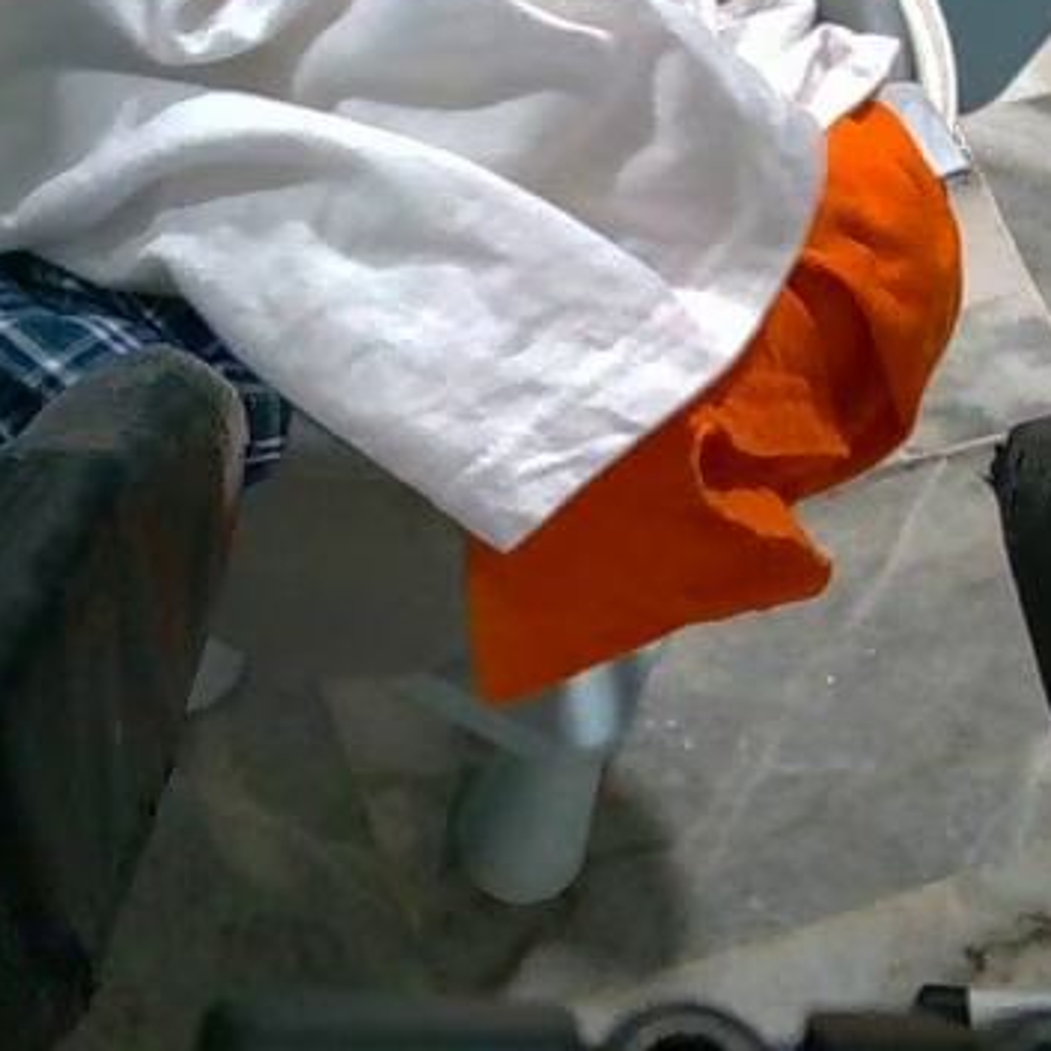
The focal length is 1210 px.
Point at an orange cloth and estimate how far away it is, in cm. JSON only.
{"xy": [683, 537], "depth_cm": 28.6}
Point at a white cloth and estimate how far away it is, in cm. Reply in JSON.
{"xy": [299, 25], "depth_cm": 26.2}
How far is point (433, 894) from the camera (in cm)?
76.0
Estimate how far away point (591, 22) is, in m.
0.25
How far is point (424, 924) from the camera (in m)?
0.75
